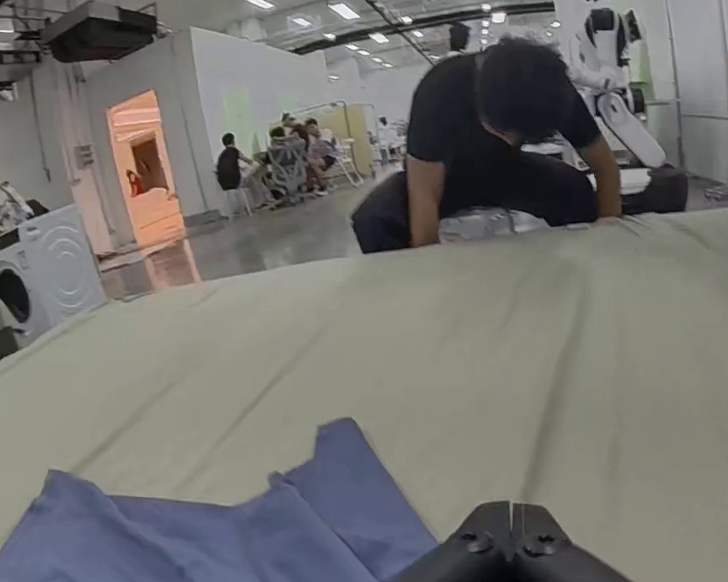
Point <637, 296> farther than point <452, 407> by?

About 0.115 meters

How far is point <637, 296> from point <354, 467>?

About 0.446 meters

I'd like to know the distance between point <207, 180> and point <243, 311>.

About 6.765 meters

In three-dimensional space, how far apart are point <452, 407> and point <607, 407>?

About 0.153 meters

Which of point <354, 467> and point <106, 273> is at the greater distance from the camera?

Point <106, 273>

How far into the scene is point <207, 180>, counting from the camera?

About 7.146 meters

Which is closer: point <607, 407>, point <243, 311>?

Point <607, 407>

